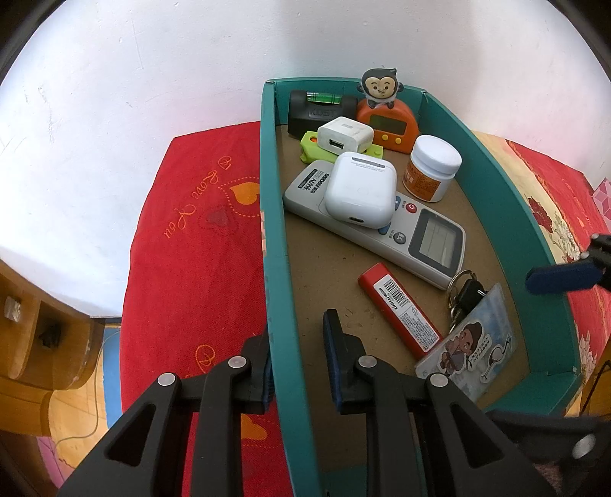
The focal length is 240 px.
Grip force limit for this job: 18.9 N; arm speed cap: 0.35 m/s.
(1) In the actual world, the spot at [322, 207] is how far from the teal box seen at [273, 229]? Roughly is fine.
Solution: 2 in.
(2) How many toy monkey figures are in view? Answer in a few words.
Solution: Just one
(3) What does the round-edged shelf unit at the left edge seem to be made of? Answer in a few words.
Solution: Wood
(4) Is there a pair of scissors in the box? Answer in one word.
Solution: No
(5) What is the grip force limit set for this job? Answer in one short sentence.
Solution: The grip force limit is 18.9 N.
